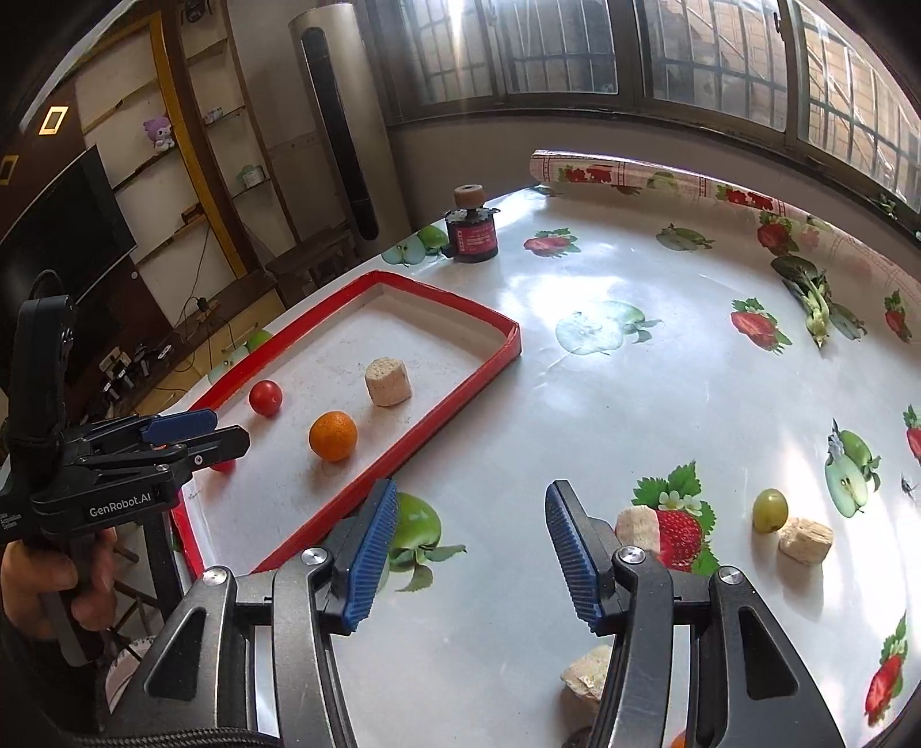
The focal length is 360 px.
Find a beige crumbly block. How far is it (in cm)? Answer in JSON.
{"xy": [385, 375], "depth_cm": 24.7}
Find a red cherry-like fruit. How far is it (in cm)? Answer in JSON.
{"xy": [266, 393], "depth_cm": 26.9}
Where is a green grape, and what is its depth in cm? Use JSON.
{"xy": [765, 502], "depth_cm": 14.9}
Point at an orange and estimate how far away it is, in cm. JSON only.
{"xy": [334, 432], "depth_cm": 22.5}
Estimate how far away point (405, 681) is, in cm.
14.1
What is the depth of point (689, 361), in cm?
25.4
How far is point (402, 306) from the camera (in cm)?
36.0
